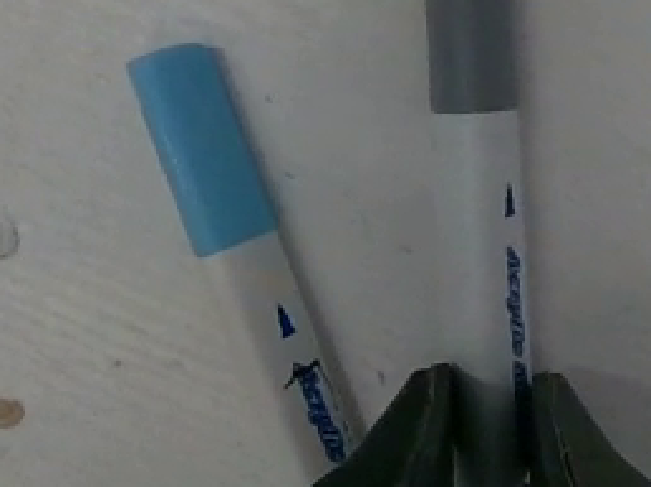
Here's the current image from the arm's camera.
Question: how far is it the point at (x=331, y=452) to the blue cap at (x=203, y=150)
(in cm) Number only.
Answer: 5.0

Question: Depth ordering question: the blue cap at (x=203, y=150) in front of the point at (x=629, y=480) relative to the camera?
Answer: no

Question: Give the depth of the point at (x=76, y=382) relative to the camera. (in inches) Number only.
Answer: 6.6

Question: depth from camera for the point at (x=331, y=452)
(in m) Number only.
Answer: 0.156

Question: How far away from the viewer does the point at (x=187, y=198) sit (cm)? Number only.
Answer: 14.8

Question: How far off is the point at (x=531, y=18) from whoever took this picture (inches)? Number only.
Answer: 5.5

